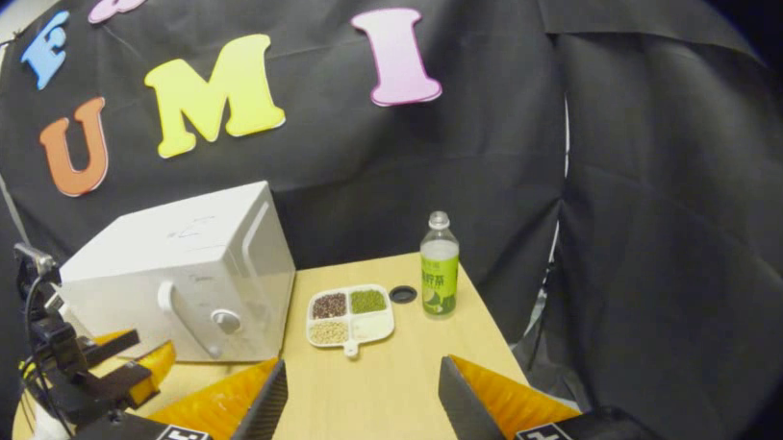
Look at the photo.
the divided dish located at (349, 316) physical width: 16.5 centimetres
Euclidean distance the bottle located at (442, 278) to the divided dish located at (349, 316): 19.5 centimetres
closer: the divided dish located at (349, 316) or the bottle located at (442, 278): The bottle
